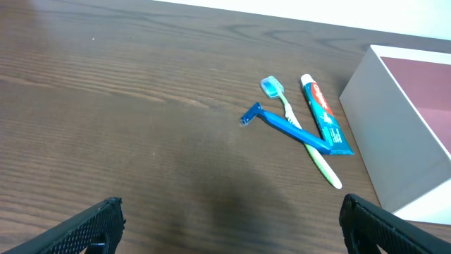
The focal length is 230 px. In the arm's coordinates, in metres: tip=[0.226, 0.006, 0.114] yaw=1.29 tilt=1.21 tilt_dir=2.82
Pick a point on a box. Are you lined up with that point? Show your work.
Box: pixel (395, 97)
Going straight down, the gripper lands: below the image
Gap right in the image ≈ 0.180 m
Gap up in the image ≈ 0.145 m
Image right, in the arm's axes = (cos(yaw), sin(yaw)) = (cos(1.29), sin(1.29)) = (0.277, 0.961)
Image up, in the arm's axes = (-sin(yaw), cos(yaw)) = (-0.961, 0.277)
Move = gap right * image right + gap up * image up = 0.180 * (0.277, 0.961) + 0.145 * (-0.961, 0.277) = (-0.089, 0.213) m
Target = tip + move = (0.226, 0.006) + (-0.089, 0.213) = (0.137, 0.219) m
Length of the move = sqrt((-0.089)^2 + 0.213^2) = 0.231 m
Lined up (within 0.02 m)? 0.231 >= 0.02, so no
